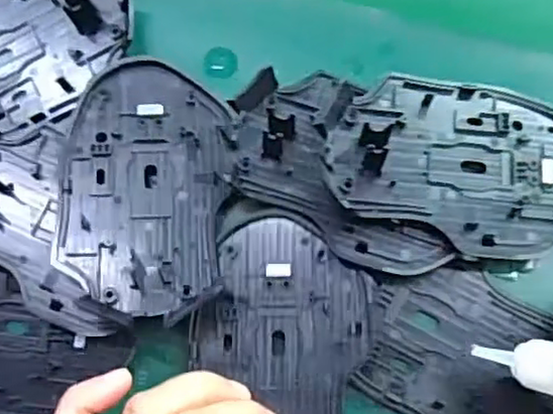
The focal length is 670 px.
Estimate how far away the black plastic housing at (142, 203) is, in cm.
28.2
